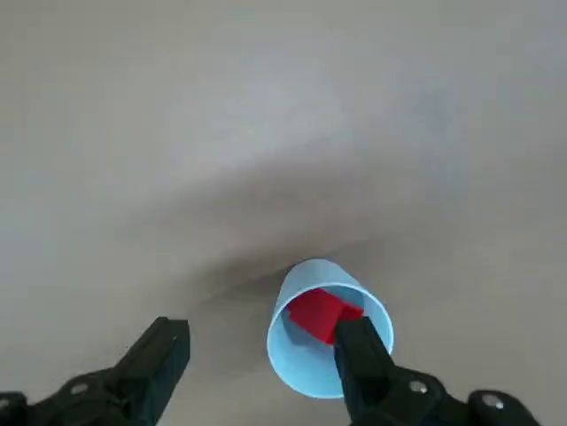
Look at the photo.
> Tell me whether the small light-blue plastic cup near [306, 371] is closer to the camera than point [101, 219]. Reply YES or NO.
YES
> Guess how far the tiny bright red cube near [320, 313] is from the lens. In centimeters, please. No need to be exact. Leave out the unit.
23
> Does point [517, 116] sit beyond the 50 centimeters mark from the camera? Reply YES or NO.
NO
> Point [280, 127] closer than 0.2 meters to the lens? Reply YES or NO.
NO
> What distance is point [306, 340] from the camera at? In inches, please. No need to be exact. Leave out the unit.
10
